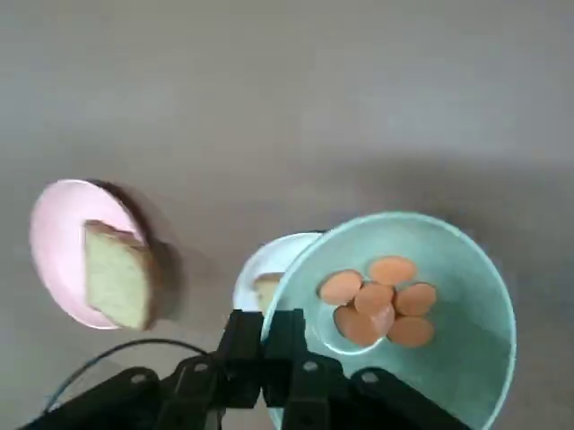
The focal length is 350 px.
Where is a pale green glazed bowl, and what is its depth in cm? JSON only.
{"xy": [463, 371], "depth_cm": 15.9}
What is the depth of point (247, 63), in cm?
33.9
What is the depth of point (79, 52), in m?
0.41
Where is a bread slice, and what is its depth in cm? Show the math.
Pixel: (120, 273)
Edges: (119, 230), (121, 325)
Span in pixels = √((121 − 119)² + (325 − 230)²) = 95 px
True span ≈ 11.3 cm
Distance from the camera = focal length × true span / span in pixels = 350 × 11.3 / 95 = 41.6 cm
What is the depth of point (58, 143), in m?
0.46
